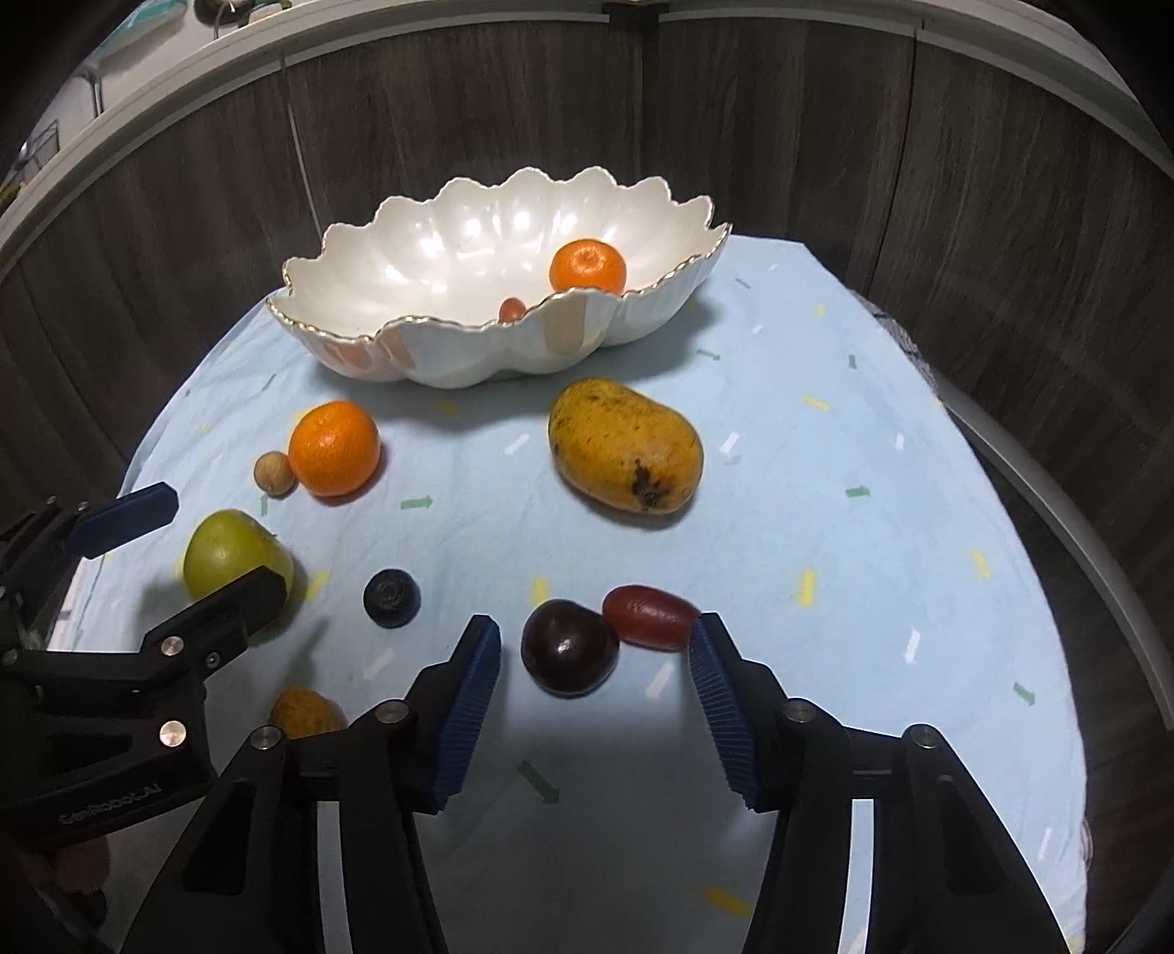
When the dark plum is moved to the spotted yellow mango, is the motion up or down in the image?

up

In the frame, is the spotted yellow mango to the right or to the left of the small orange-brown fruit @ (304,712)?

right

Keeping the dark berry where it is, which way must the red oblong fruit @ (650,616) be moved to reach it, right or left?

left

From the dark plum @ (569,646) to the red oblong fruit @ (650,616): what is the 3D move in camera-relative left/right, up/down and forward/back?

right: 0.9 inches, up: 0.2 inches, forward: 0.5 inches

